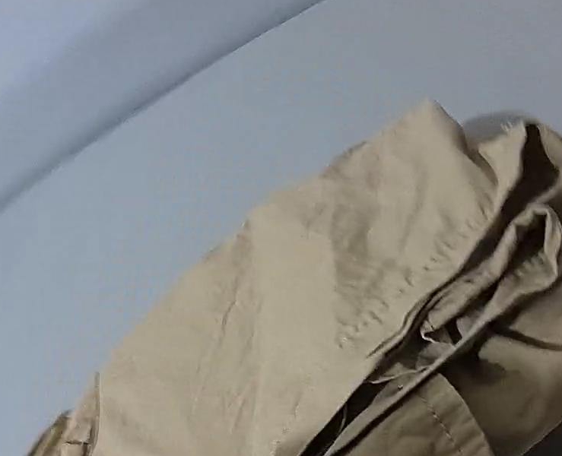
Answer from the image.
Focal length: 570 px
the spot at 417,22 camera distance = 17.5 inches
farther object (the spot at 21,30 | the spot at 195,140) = the spot at 21,30
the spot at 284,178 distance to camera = 15.9 inches
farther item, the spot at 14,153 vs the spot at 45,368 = the spot at 14,153
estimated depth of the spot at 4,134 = 26.7 inches
